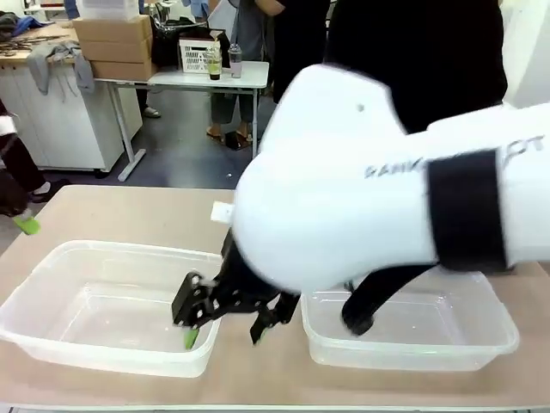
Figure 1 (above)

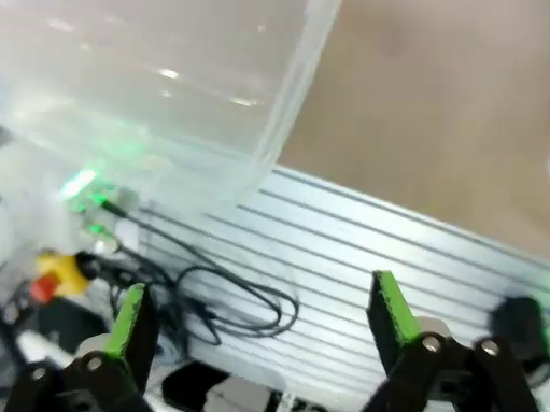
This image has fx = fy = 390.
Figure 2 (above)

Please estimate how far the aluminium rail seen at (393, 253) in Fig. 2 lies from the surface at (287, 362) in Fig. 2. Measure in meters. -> Best guess: 0.269 meters.
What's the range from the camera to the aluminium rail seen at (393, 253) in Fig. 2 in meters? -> About 0.441 meters from the camera.
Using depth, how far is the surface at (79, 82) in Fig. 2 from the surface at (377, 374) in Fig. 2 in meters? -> About 0.555 meters.
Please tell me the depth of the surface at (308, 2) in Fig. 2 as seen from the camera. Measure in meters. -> Approximately 0.205 meters.
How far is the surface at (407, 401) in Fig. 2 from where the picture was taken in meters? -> Depth: 0.080 meters.
